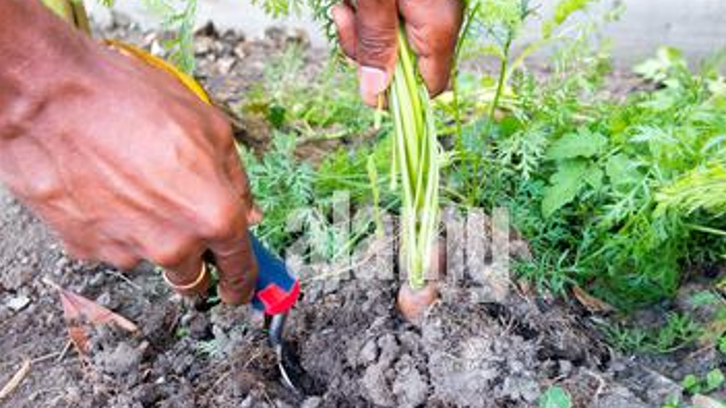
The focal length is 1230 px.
Not the pixel distance, the real one: how far is the dried leaf on ground located at [87, 317] from the green plant stem located at [414, 162]?
A) 38 cm
B) 20 cm
B
open gripper how much for the dried leaf on ground located at [87, 317]?
A) 6 cm
B) 3 cm
B
Does the green plant stem located at [414, 162] measure less than 1 cm from side to side?
A) Yes
B) No
B
